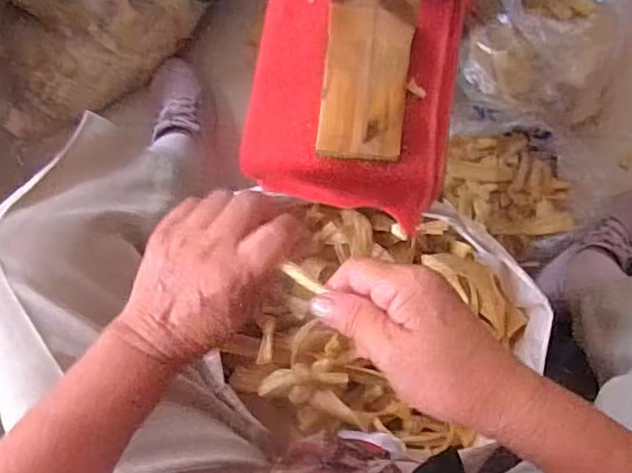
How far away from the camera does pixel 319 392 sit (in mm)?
537

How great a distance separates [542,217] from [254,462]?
20.16 inches

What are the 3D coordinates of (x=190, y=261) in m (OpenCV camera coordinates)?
(-0.076, 0.015, 0.351)

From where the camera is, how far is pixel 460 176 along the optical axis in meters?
0.787

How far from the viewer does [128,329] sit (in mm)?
362

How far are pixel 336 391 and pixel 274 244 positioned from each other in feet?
0.801

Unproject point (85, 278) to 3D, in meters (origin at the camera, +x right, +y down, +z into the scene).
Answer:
(-0.178, 0.033, 0.451)

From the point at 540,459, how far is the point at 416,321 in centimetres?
8.9

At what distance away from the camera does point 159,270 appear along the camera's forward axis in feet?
1.188

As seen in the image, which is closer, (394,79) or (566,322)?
(394,79)

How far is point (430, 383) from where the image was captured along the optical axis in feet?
0.916

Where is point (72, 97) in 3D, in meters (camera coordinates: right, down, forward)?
(-0.343, -0.196, 0.833)

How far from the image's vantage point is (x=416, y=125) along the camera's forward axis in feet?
1.391

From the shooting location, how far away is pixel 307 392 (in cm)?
53.8

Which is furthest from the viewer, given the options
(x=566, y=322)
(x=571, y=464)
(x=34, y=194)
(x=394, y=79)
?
(x=566, y=322)

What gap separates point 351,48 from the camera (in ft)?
1.366

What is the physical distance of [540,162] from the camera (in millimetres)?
772

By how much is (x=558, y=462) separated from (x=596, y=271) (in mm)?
522

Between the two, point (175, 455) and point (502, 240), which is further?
point (502, 240)

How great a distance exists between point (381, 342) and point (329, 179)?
0.173 metres

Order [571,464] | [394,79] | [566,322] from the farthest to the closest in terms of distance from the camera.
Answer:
[566,322] > [394,79] > [571,464]

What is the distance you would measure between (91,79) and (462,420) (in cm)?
73.9

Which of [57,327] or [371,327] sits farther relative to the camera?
[57,327]
